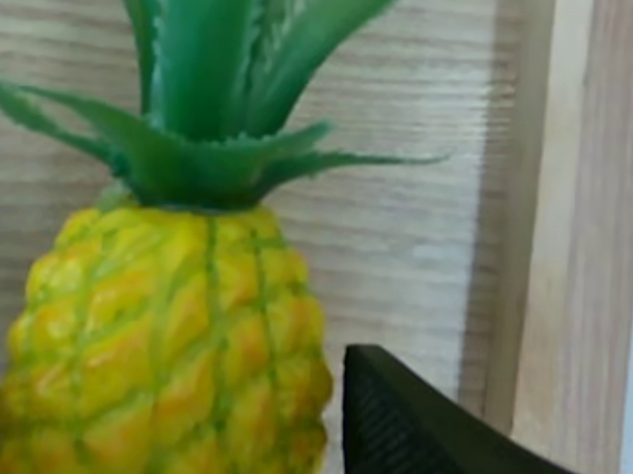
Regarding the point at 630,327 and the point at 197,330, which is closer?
the point at 197,330

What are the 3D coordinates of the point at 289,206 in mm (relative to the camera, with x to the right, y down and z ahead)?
(-7, -7, 159)

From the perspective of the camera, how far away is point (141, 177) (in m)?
0.10

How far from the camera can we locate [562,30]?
149 mm

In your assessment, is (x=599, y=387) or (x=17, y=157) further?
(x=599, y=387)

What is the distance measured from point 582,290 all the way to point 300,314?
0.09 meters

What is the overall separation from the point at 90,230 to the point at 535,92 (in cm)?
9.9

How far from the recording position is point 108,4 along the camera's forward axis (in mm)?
149

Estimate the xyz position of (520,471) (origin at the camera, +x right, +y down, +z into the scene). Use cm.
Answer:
(2.0, 2.3, 7.6)

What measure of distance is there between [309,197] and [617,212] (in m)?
0.08

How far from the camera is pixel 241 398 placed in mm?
104

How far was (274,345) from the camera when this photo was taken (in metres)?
0.11

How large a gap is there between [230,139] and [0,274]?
76 mm

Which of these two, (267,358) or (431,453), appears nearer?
(431,453)

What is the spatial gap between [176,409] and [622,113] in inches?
5.26

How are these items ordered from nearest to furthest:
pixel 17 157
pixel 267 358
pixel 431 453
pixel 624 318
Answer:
1. pixel 431 453
2. pixel 267 358
3. pixel 17 157
4. pixel 624 318

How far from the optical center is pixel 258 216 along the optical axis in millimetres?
114

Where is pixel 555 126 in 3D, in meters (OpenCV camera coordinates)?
(0.049, -0.023, 0.151)

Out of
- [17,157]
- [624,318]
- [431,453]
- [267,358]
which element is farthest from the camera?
[624,318]

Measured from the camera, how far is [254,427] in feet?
0.34

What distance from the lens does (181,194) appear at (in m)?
0.11

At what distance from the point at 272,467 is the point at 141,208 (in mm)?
44

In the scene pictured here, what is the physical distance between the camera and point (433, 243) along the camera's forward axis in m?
0.17
